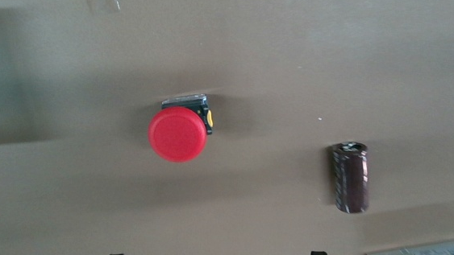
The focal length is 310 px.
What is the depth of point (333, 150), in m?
0.287
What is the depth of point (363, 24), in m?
0.262
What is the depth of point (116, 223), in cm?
31.0
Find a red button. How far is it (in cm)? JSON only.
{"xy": [177, 131], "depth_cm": 20.6}
